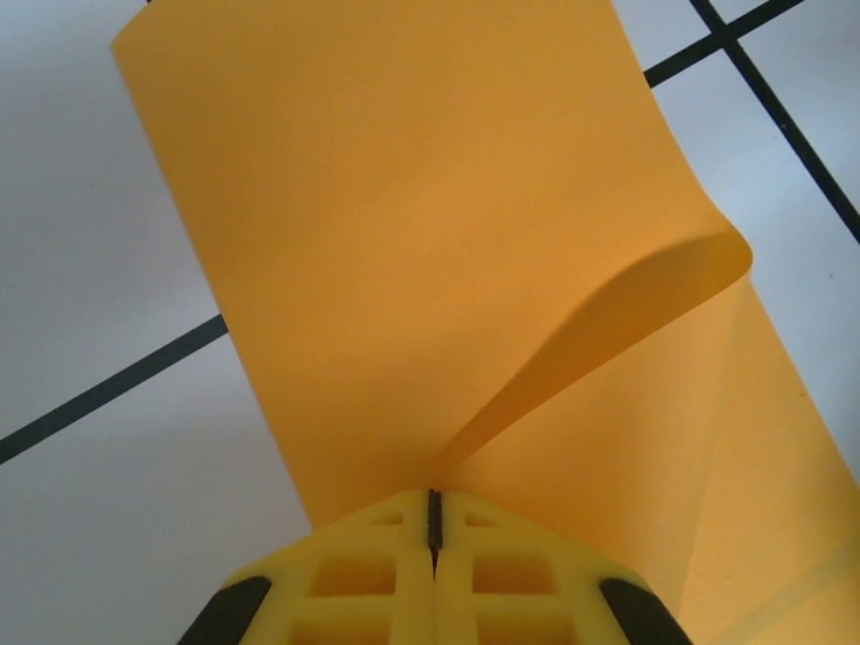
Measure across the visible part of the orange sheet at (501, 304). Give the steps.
Physical size ≈ 9.8 cm
Opposite edges: (264, 412), (715, 209)
Size in pixels = √((715 - 264)² + (412 - 209)²) = 495 px
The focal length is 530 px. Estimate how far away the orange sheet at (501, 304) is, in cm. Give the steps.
Distance = focal length · physical size / size in pixels = 530 · 9.8 / 495 = 10.5 cm
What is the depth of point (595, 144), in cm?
10.9
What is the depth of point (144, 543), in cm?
9.6
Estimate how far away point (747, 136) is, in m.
0.111
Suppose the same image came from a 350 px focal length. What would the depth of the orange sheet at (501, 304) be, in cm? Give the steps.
Distance = focal length · physical size / size in pixels = 350 · 9.8 / 495 = 6.9 cm
